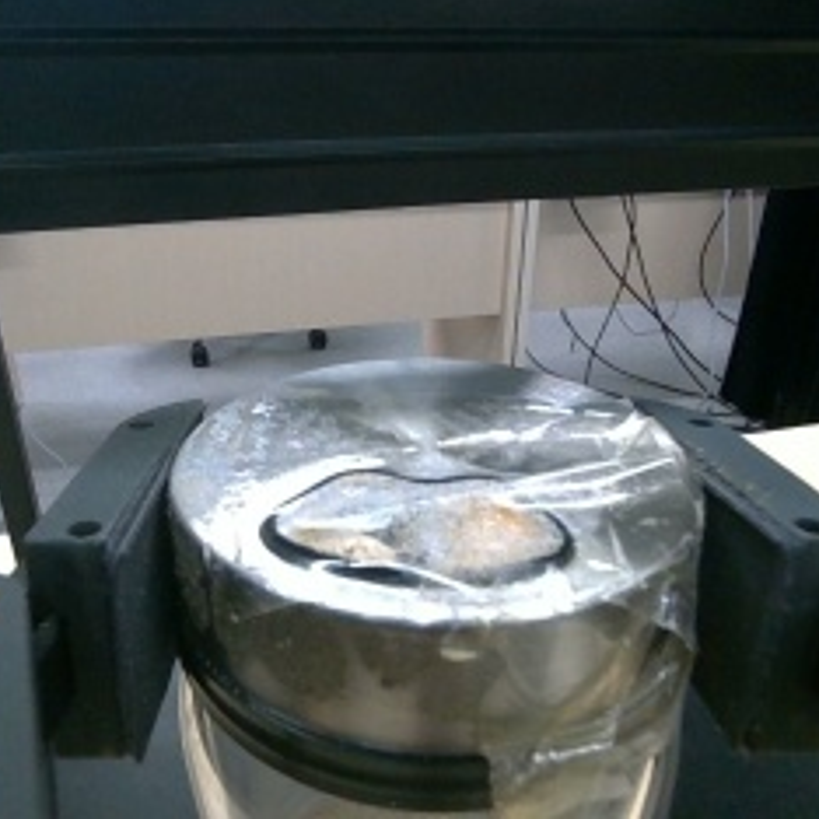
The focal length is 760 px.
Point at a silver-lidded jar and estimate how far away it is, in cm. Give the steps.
Pixel: (439, 512)
Opposite edges: (180, 588), (691, 588)
Size in pixels = 691 - 180 = 511 px
True size: about 5.1 cm
Distance = focal length * true size / size in pixels = 760 * 5.1 / 511 = 7.6 cm
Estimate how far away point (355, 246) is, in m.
1.514
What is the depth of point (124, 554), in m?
0.071
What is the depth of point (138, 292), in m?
1.463
